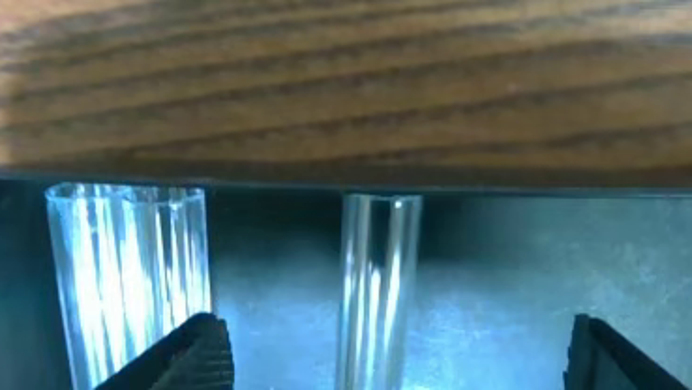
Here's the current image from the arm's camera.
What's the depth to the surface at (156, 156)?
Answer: 14.4 centimeters
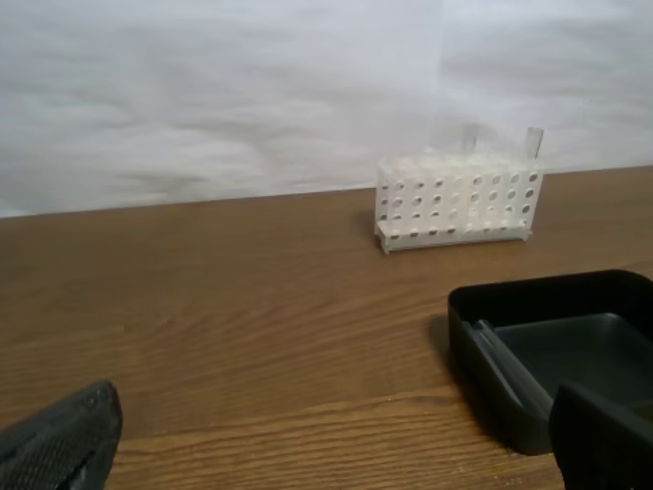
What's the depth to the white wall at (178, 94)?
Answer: 55.3 centimeters
